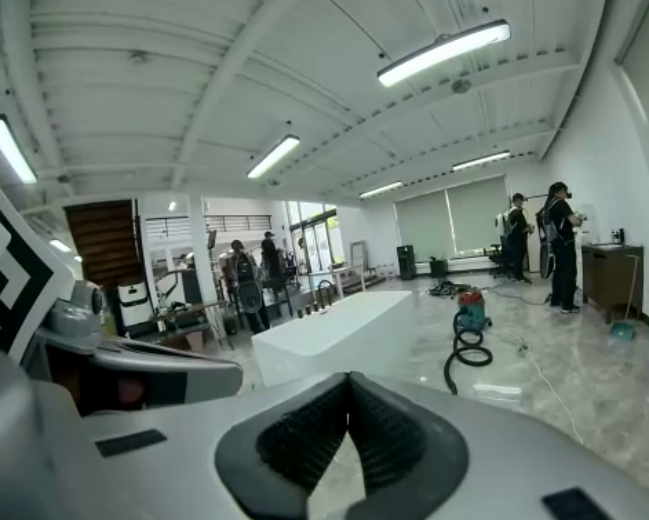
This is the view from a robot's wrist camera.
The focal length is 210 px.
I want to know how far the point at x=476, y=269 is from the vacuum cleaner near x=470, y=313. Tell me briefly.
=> They're about 3.91m apart.
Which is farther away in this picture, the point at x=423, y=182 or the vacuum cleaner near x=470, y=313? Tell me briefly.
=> Farther: the point at x=423, y=182
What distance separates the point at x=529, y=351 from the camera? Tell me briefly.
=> That's 1.25m.
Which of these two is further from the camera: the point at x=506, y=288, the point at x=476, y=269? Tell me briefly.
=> Looks like the point at x=476, y=269.
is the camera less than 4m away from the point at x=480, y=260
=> No
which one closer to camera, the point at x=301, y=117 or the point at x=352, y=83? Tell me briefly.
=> Looks like the point at x=352, y=83.
